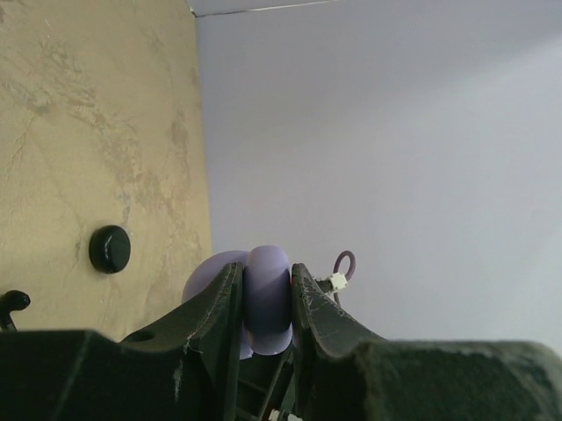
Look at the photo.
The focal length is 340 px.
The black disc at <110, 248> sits 32.9 cm from the camera.
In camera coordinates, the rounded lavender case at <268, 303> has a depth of 13.3 cm.
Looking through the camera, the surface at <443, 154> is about 76.0 cm away.
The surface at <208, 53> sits 78.1 cm from the camera.
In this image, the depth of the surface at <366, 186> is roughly 76.3 cm.
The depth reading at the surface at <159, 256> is 48.0 cm.
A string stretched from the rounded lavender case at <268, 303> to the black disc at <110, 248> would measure 25.5 cm.
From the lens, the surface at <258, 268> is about 13.9 cm away.
